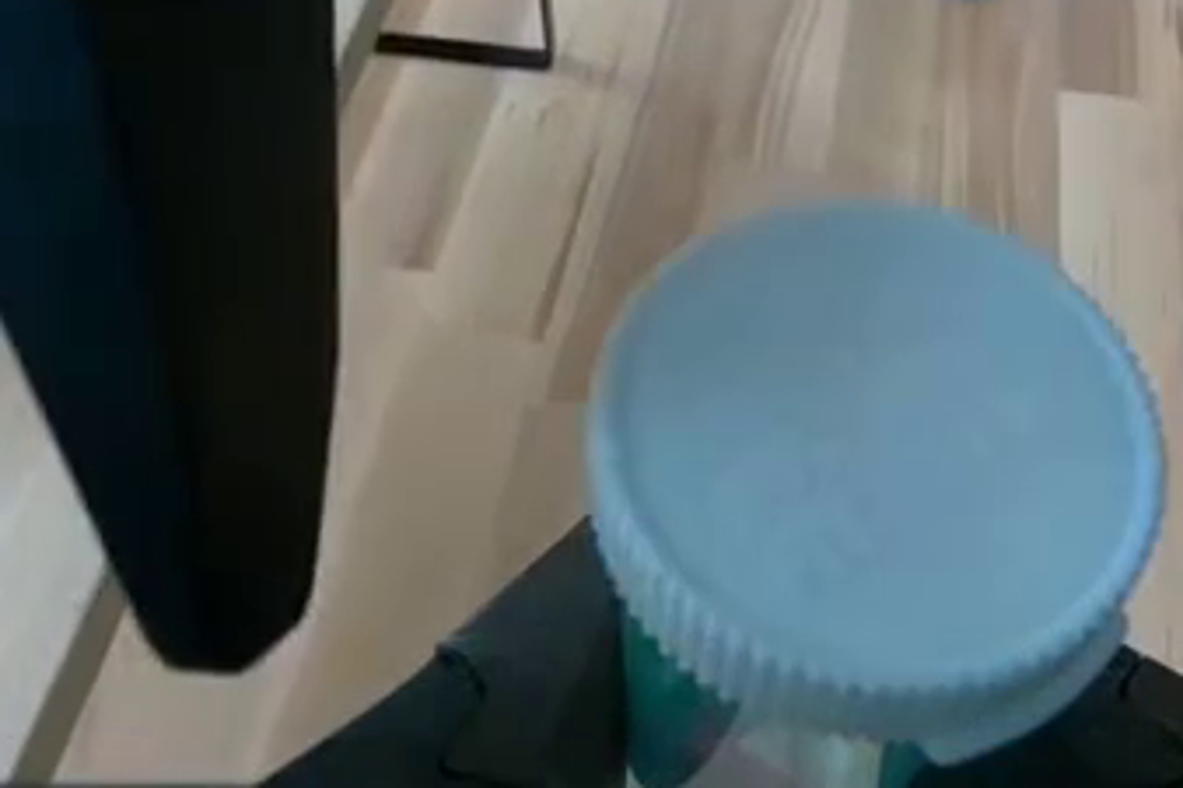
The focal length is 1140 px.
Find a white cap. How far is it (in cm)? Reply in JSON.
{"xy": [880, 443], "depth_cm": 6.1}
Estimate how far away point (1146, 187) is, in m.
0.430
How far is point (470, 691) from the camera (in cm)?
6.9
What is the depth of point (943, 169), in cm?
43.7
